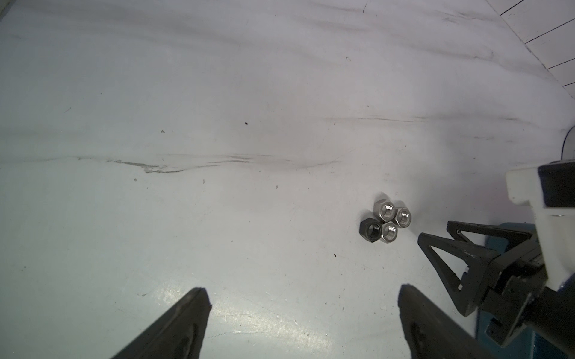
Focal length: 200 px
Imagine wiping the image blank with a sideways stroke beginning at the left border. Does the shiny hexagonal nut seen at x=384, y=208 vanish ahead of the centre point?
No

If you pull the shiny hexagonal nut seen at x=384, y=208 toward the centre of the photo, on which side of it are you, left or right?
Left

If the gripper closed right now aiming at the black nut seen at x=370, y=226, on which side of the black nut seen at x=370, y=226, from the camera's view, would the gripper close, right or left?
Left

